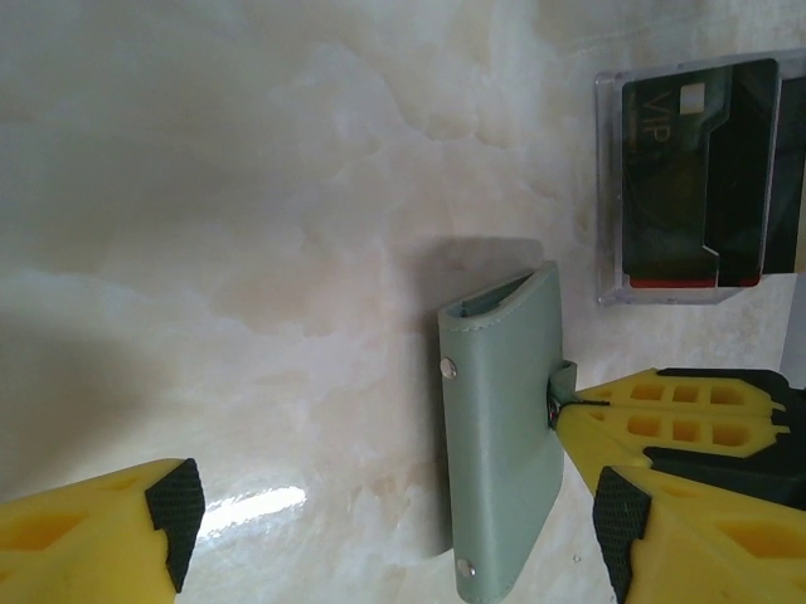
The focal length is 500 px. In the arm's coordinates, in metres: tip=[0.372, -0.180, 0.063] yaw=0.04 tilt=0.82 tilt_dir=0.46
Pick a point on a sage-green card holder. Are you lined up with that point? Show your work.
Sage-green card holder: at (499, 334)
Spot straight below the gripper: (269, 418)
Error right in the image ≈ 0.063 m
Error up in the image ≈ 0.017 m
Image right, in the arm's axes = (cos(yaw), sin(yaw)) = (cos(0.04), sin(0.04)) = (0.999, 0.040)
Image up, in the arm's axes = (-sin(yaw), cos(yaw)) = (-0.040, 0.999)
Move = error right * image right + error up * image up = 0.063 * (0.999, 0.040) + 0.017 * (-0.040, 0.999) = (0.062, 0.020) m
Goal = tip + move = (0.372, -0.180) + (0.062, 0.020) = (0.434, -0.160) m
Length of the move = sqrt(0.062^2 + 0.020^2) = 0.065 m
Lined up (within 0.02 m)? 0.065 >= 0.02, so no
